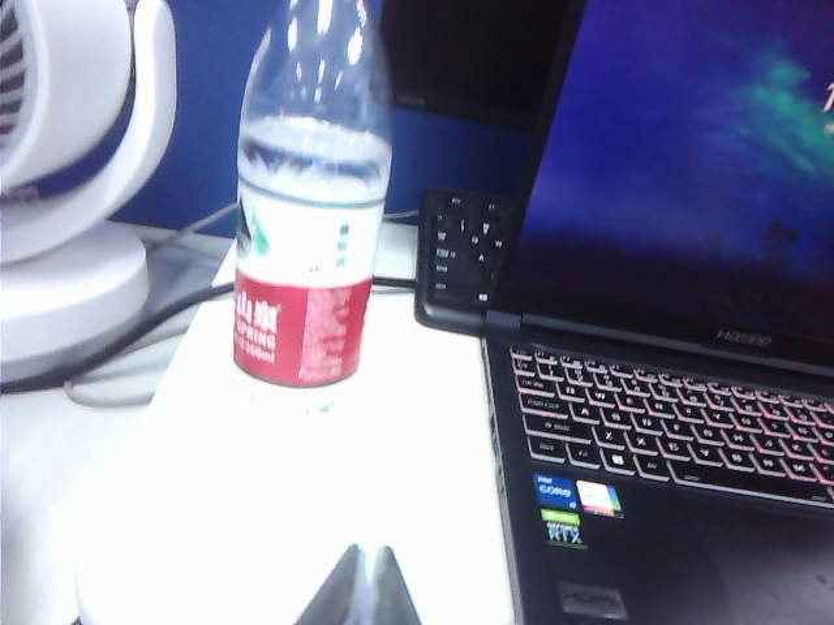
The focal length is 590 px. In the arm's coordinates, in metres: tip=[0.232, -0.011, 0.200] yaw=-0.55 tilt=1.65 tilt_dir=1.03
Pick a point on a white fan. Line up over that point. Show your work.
White fan: pixel (65, 156)
Spot straight below the gripper: below the image
Offset right in the image ~ -0.209 m
Offset up in the image ~ 0.288 m
Image right, in the arm's axes = (cos(yaw), sin(yaw)) = (cos(-0.55), sin(-0.55)) = (0.853, -0.523)
Image up, in the arm's axes = (-sin(yaw), cos(yaw)) = (0.523, 0.853)
Move = offset right * image right + offset up * image up = -0.209 * (0.853, -0.523) + 0.288 * (0.523, 0.853) = (-0.028, 0.355) m
Goal = tip + move = (0.232, -0.011) + (-0.028, 0.355) = (0.204, 0.344) m
Length of the move = sqrt((-0.028)**2 + 0.355**2) = 0.356 m
Lined up already (within 0.02 m)? 0.356 >= 0.02, so no
